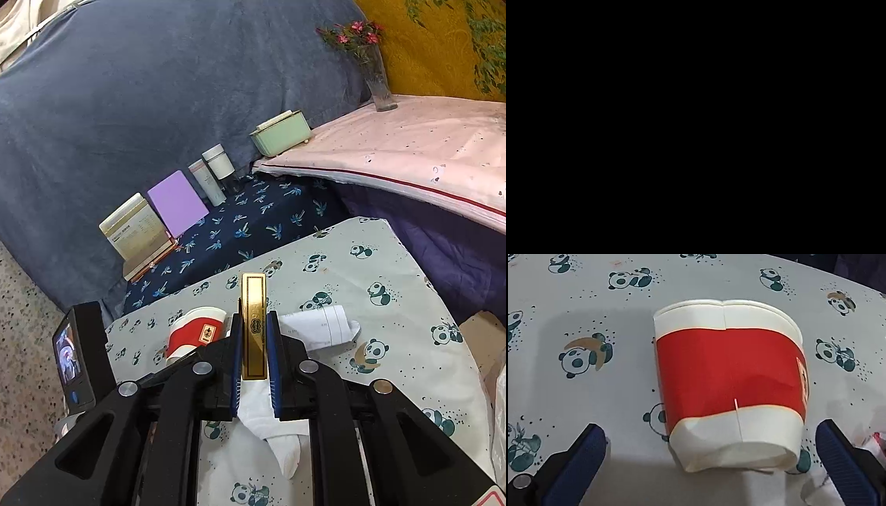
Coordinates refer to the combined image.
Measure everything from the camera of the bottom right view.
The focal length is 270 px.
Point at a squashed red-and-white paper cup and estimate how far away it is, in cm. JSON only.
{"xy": [730, 394], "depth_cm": 10.5}
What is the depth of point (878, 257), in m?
0.49
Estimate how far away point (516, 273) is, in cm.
18.9
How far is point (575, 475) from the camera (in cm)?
8.0
